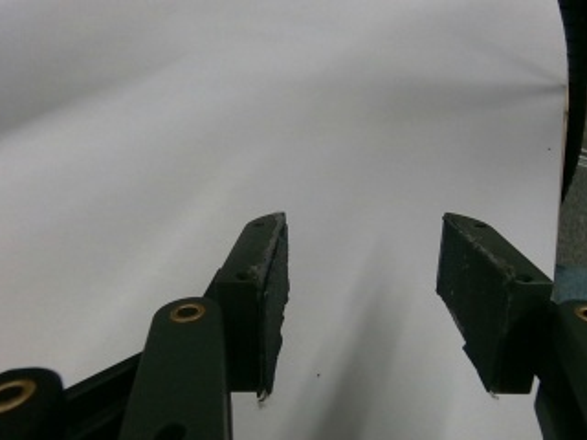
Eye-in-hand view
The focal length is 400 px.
> Where along the depth axis is the point at column 266, row 37, counting from the camera? No need to be exact.
30cm
> Straight-line distance, the point at column 153, row 134 to the point at column 266, row 37? No need to be exact.
13cm
> Check: the point at column 48, row 116 nearer than 10cm to camera?
no
> Depth-wise, the point at column 48, row 52 or the point at column 153, row 134: which comes first?
the point at column 153, row 134
> What distance separates the point at column 96, row 277 from the point at column 48, row 52? No need to be exact.
20cm
> which of the point at column 96, row 277 and the point at column 395, row 373 does the camera see from farther away
the point at column 96, row 277
